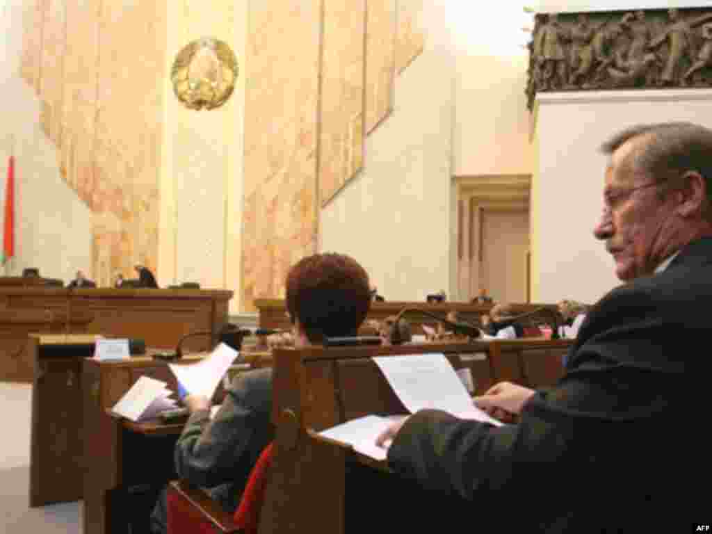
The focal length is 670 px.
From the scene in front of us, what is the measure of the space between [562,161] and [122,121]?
26.0 feet

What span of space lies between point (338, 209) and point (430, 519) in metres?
9.63

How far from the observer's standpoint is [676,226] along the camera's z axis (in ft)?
4.05

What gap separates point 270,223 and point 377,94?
278 centimetres

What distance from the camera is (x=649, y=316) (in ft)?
3.27

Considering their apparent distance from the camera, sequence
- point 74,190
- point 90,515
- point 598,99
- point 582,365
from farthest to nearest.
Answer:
point 74,190
point 598,99
point 90,515
point 582,365

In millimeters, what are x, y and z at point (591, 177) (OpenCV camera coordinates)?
(3013, -1144, 8547)

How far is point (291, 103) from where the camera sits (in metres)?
11.3

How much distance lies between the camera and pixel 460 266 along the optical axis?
10.9 meters

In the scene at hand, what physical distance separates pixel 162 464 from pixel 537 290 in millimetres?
6520

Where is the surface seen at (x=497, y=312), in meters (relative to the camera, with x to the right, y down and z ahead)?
(0.92, 0.30, 4.34)

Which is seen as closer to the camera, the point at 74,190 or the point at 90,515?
the point at 90,515

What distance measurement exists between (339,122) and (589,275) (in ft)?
15.9

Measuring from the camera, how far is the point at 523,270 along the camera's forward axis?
11.2 meters

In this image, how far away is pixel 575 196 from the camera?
857 cm

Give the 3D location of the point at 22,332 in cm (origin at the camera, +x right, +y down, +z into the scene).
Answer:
(-425, 84, 852)

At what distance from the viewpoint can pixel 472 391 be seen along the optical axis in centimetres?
186

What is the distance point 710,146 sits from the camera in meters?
1.20

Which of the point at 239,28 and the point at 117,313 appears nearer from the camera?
the point at 117,313

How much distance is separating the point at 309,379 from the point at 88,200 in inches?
473

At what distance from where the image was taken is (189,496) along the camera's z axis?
6.81ft

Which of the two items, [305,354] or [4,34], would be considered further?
[4,34]

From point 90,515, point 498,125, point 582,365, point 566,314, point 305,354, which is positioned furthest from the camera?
point 498,125
